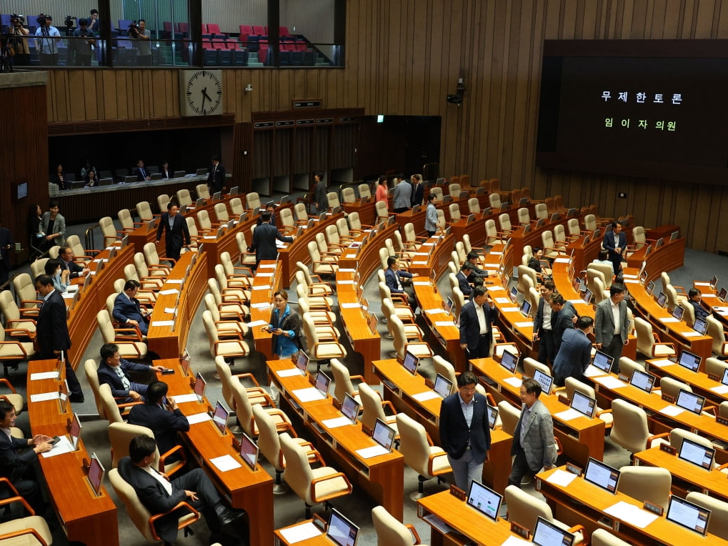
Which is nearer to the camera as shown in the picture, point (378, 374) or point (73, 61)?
point (378, 374)

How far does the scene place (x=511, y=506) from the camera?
222 inches

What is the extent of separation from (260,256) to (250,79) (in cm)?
839

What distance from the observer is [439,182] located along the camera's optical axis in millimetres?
20937

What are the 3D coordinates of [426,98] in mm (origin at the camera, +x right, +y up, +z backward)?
(1825, 5052, -22734)

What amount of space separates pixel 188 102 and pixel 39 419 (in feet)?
42.8

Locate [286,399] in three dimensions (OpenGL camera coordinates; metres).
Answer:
(-0.82, -1.33, -8.24)

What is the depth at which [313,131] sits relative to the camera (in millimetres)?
22297

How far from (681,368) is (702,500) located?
4.25 meters

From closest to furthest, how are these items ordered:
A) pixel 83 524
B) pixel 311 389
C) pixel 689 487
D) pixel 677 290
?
1. pixel 83 524
2. pixel 689 487
3. pixel 311 389
4. pixel 677 290

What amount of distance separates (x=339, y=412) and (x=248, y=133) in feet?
46.6

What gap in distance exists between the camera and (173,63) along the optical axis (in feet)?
60.3

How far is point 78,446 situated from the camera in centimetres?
632

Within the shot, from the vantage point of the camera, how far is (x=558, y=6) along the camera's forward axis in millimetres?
19967

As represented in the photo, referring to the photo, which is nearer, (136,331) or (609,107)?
(136,331)

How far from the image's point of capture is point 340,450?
23.0 feet

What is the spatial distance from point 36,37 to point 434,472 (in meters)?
12.7

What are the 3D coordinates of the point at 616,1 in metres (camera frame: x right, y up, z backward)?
(6.14, 6.62, -19.06)

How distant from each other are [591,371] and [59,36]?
12776 millimetres

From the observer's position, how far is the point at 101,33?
56.8ft

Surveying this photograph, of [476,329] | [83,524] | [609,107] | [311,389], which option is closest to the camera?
[83,524]

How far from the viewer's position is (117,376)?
7.46 metres
